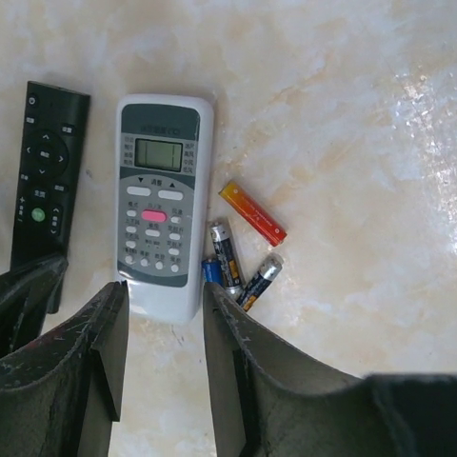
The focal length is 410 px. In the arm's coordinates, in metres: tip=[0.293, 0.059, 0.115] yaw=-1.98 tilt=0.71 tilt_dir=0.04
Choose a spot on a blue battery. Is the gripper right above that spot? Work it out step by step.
Blue battery: at (210, 266)
Where the gripper would land: (222, 231)
Error right in the image: about -0.007 m
Error up in the image: about -0.022 m
Image right, in the arm's axes = (cos(yaw), sin(yaw)) = (cos(-1.98), sin(-1.98)) = (-0.398, -0.917)
Image up, in the arm's axes = (-sin(yaw), cos(yaw)) = (0.917, -0.398)
Move = error right * image right + error up * image up = -0.007 * (-0.398, -0.917) + (-0.022) * (0.917, -0.398) = (-0.017, 0.015) m
Goal = tip + move = (0.293, 0.059) + (-0.017, 0.015) = (0.276, 0.074) m
Distance to move = sqrt((-0.017)^2 + 0.015^2) = 0.023 m
Lined up (within 0.02 m)? 0.023 >= 0.02, so no
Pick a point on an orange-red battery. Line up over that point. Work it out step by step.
Orange-red battery: at (233, 194)
Where the gripper would land: (222, 231)
Error right in the image: about 0.005 m
Error up in the image: about 0.022 m
Image right, in the arm's axes = (cos(yaw), sin(yaw)) = (cos(-1.98), sin(-1.98)) = (-0.398, -0.917)
Image up, in the arm's axes = (-sin(yaw), cos(yaw)) = (0.917, -0.398)
Move = error right * image right + error up * image up = 0.005 * (-0.398, -0.917) + 0.022 * (0.917, -0.398) = (0.018, -0.013) m
Goal = tip + move = (0.293, 0.059) + (0.018, -0.013) = (0.311, 0.046) m
Distance to move = sqrt(0.018^2 + (-0.013)^2) = 0.022 m
Lined up before the move (within 0.02 m)? 0.022 >= 0.02, so no
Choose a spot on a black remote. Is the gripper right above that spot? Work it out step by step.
Black remote: at (56, 107)
Where the gripper would land: (222, 231)
Error right in the image: about -0.099 m
Error up in the image: about 0.068 m
Image right, in the arm's axes = (cos(yaw), sin(yaw)) = (cos(-1.98), sin(-1.98)) = (-0.398, -0.917)
Image up, in the arm's axes = (-sin(yaw), cos(yaw)) = (0.917, -0.398)
Move = error right * image right + error up * image up = -0.099 * (-0.398, -0.917) + 0.068 * (0.917, -0.398) = (0.102, 0.064) m
Goal = tip + move = (0.293, 0.059) + (0.102, 0.064) = (0.395, 0.123) m
Distance to move = sqrt(0.102^2 + 0.064^2) = 0.120 m
Lined up (within 0.02 m)? 0.120 >= 0.02, so no
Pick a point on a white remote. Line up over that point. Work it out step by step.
White remote: at (163, 121)
Where the gripper would land: (222, 231)
Error right in the image: about -0.033 m
Error up in the image: about 0.060 m
Image right, in the arm's axes = (cos(yaw), sin(yaw)) = (cos(-1.98), sin(-1.98)) = (-0.398, -0.917)
Image up, in the arm's axes = (-sin(yaw), cos(yaw)) = (0.917, -0.398)
Move = error right * image right + error up * image up = -0.033 * (-0.398, -0.917) + 0.060 * (0.917, -0.398) = (0.068, 0.006) m
Goal = tip + move = (0.293, 0.059) + (0.068, 0.006) = (0.361, 0.065) m
Distance to move = sqrt(0.068^2 + 0.006^2) = 0.068 m
Lined up before the move (within 0.02 m)? 0.068 >= 0.02, so no
